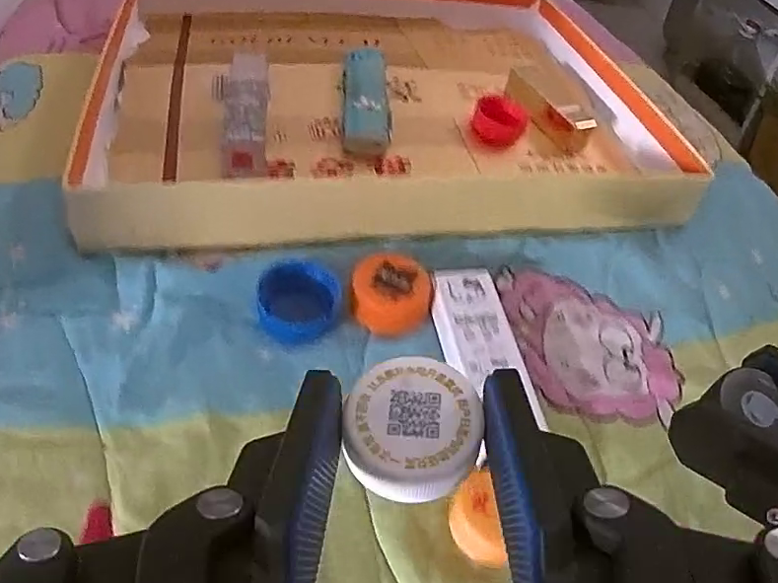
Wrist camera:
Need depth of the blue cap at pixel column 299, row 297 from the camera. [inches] 8.6 in
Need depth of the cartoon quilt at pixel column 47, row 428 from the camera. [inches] 6.2 in
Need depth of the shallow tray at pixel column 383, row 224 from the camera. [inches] 9.6 in
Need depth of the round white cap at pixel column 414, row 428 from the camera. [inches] 4.6 in
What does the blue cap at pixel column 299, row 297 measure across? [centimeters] 3.0 cm
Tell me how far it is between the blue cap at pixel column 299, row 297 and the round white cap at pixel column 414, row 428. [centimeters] 11.1 cm
